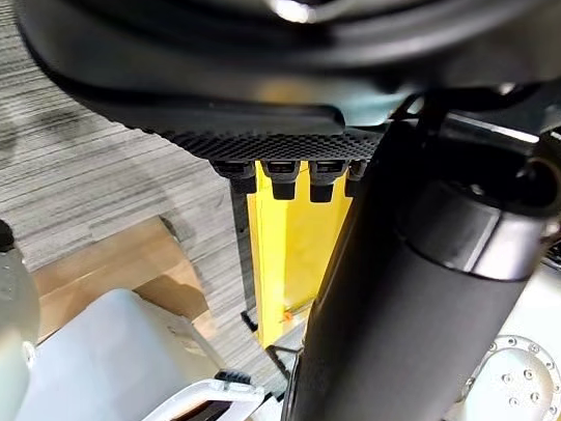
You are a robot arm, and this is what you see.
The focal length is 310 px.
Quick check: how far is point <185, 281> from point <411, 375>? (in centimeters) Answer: ~82.3 centimeters
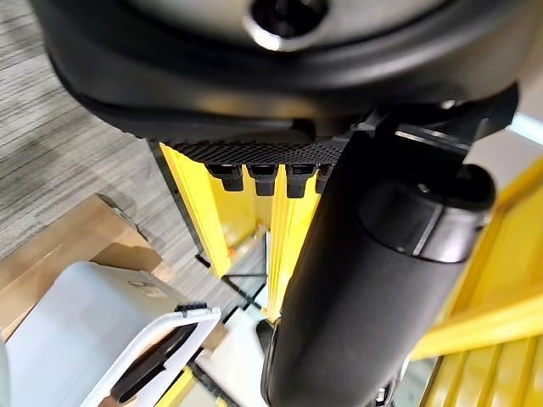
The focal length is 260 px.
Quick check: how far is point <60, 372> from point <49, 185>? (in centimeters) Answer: ~47.5 centimeters
